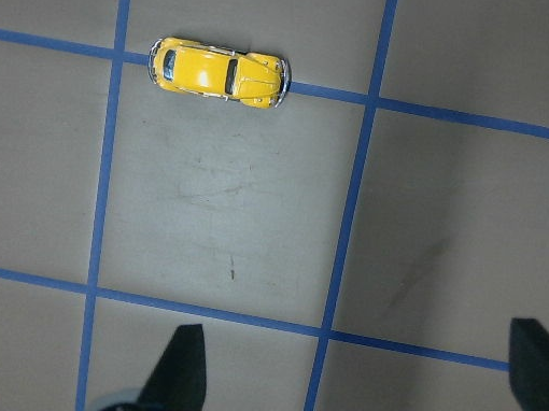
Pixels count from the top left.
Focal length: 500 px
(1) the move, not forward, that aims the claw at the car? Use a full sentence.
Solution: Before approaching the car, the arm must first move 124mm to the left and 104mm up.
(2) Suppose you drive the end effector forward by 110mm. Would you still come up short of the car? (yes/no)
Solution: yes
